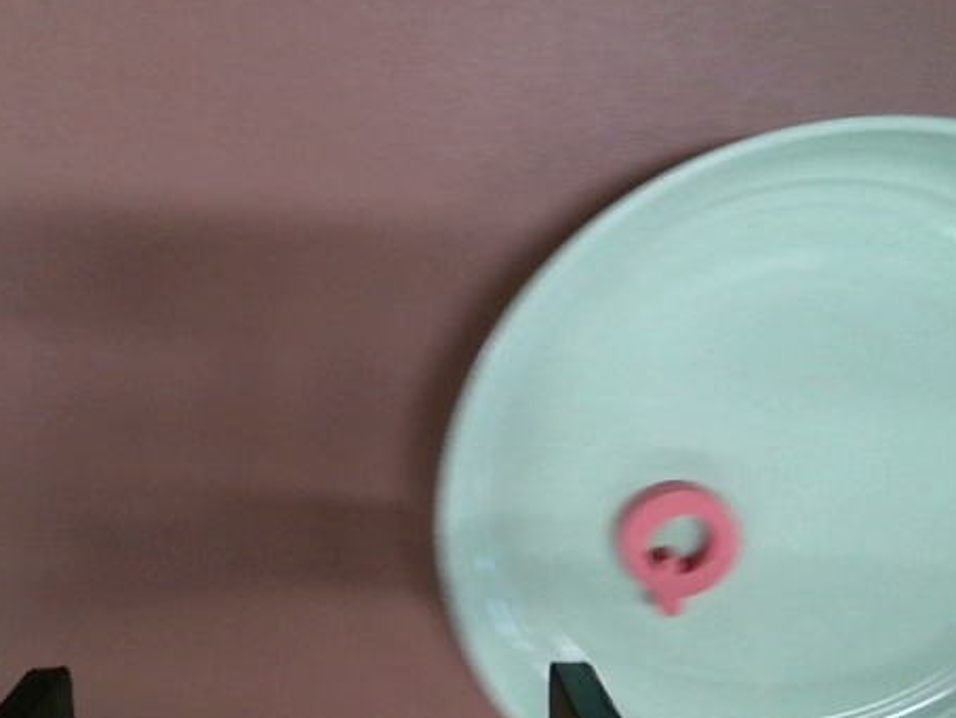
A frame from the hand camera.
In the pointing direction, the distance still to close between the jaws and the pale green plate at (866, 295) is 2.3 inches.
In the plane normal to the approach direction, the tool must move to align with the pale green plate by 5.7 inches right and 3.0 inches up.
